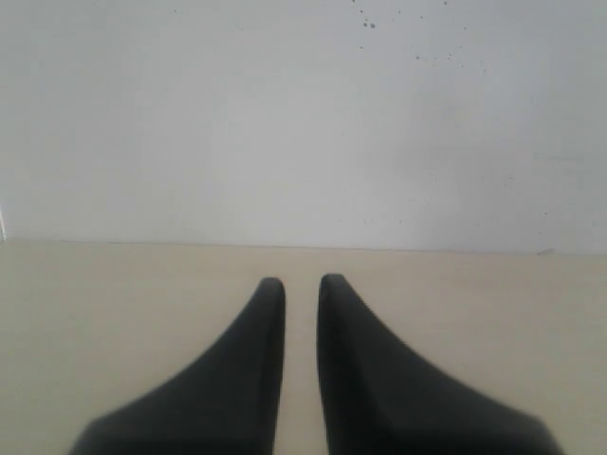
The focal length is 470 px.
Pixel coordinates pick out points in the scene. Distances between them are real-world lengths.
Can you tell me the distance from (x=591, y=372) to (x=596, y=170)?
325 mm

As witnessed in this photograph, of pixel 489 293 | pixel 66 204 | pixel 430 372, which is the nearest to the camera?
pixel 430 372

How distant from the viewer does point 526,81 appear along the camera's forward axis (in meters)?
0.617

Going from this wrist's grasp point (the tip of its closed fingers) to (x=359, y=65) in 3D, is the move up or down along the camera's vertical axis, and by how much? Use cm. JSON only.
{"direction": "up", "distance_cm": 21.6}

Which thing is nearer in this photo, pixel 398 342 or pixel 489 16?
pixel 398 342

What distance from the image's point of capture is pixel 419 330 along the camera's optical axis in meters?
0.508

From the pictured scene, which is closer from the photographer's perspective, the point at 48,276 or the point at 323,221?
the point at 48,276

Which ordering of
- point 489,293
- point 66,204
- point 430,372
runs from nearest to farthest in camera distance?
point 430,372 < point 489,293 < point 66,204

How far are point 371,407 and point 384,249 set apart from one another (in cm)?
65.8

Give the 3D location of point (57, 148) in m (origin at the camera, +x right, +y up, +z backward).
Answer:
(-0.339, 0.081, -0.654)

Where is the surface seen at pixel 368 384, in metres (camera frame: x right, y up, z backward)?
(0.010, -0.026, -0.068)

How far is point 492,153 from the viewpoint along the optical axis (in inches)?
25.70

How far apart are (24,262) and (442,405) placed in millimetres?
701

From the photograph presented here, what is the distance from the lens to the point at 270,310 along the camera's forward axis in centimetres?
9.4

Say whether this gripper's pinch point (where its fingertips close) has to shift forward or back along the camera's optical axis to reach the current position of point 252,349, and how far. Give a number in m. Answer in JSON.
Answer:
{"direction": "back", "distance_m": 0.040}

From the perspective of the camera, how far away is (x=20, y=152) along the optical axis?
657 mm

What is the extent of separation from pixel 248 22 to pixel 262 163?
18.5 cm

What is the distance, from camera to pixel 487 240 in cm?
70.1

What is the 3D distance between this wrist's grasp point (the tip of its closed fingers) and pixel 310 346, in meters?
0.375

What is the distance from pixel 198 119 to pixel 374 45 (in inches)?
9.96

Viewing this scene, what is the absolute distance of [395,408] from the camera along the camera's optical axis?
6.0 centimetres

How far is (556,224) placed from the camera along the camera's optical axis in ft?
2.262

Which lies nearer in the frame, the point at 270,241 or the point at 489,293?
the point at 489,293

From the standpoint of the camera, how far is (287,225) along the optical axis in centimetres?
69.6

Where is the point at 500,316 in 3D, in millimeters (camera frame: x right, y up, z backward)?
(227, -126, -538)

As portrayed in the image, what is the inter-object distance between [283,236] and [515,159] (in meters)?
0.347

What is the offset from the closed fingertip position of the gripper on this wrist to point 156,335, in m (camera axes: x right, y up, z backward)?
(-0.155, -0.104, -0.374)
